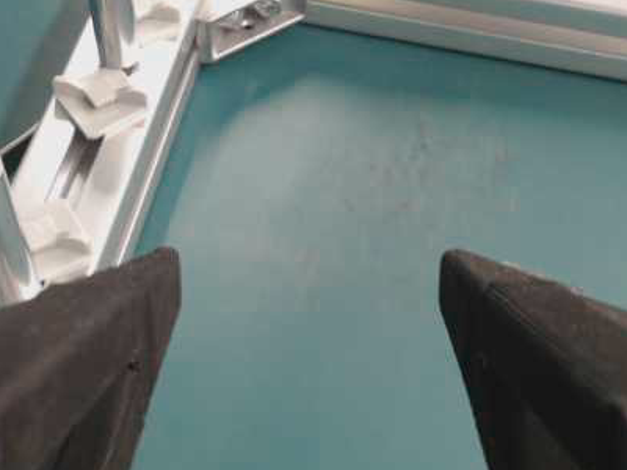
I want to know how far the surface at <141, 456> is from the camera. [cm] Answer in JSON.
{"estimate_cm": 24.7}
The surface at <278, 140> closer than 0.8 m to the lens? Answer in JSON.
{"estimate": true}
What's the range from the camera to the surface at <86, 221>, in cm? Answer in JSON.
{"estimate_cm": 24.6}
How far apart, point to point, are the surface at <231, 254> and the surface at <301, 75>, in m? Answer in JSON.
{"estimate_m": 0.073}
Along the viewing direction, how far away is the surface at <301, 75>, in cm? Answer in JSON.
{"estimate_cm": 32.2}
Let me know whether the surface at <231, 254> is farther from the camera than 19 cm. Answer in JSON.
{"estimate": true}
